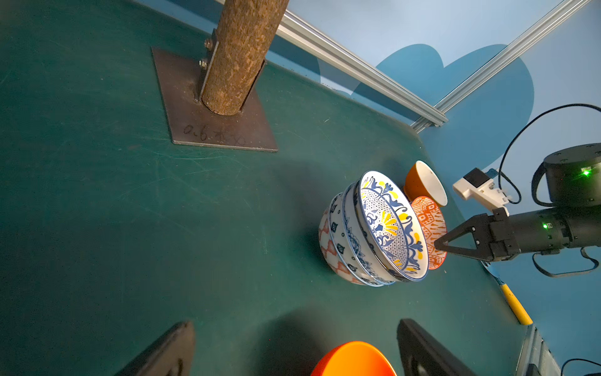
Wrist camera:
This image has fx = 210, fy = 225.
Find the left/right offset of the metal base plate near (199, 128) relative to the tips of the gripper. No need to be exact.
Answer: Left by 115 mm.
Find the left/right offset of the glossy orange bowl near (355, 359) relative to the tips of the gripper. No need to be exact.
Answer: Right by 54 mm.
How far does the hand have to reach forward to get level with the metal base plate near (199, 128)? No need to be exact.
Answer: 195 mm.
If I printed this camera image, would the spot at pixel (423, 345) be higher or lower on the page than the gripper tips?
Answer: Lower.
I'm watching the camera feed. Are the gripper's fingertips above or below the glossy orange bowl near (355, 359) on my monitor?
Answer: Above.
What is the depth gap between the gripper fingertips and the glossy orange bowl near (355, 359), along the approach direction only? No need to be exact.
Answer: 49 mm.
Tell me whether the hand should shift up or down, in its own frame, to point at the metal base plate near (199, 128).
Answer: Up.
